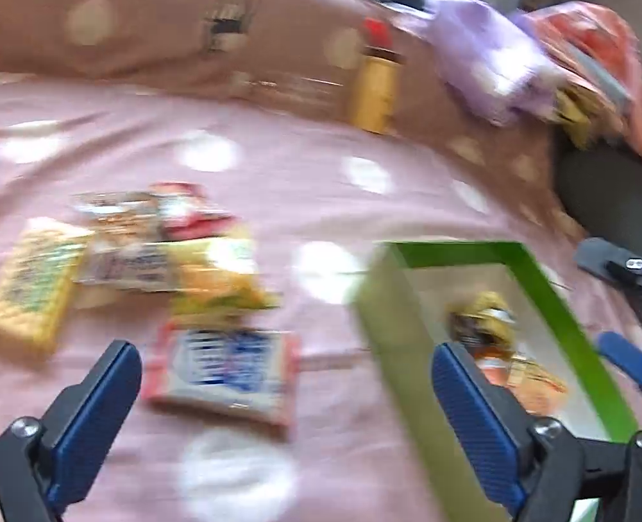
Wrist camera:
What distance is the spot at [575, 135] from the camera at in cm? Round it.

77

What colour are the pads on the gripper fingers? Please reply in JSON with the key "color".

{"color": "blue"}

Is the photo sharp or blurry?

Somewhat blurry

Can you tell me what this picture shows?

Gripper fingers with padded tips reach over a pink cloth with white dots, where several small packaged items lie beside an open green box holding a few wrapped items.

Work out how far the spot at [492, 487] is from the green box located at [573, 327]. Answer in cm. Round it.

33

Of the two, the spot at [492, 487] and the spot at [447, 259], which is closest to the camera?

spot at [492, 487]

